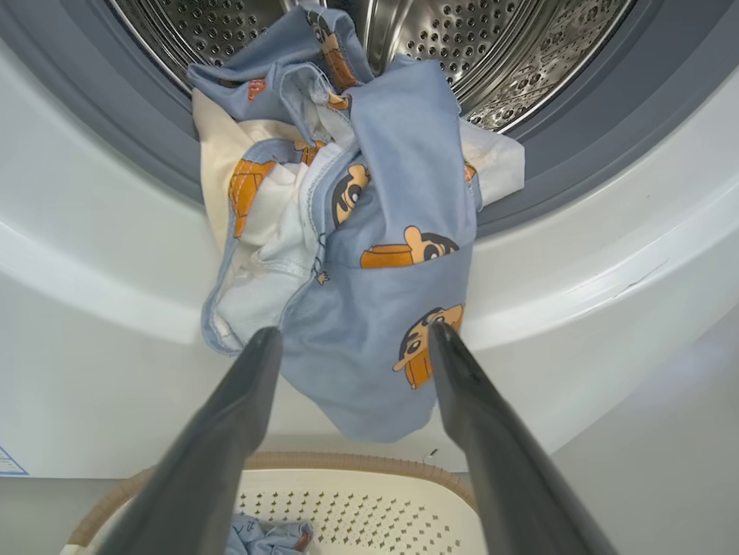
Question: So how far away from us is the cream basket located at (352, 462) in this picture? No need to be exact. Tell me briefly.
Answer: It's about 11 inches away.

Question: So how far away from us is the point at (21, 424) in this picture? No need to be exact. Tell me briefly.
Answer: It's about 10 inches away.

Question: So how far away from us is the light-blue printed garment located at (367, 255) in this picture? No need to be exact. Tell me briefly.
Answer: It's about 6 inches away.

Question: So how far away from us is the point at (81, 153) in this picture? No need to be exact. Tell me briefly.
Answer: It's about 6 inches away.

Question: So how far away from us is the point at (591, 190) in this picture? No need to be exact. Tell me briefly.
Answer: It's about 8 inches away.

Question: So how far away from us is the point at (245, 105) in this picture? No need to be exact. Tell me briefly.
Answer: It's about 8 inches away.

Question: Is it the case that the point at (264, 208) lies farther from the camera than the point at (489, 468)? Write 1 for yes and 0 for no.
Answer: 1

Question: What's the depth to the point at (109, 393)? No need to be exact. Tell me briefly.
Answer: The camera is 9 inches from the point at (109, 393).

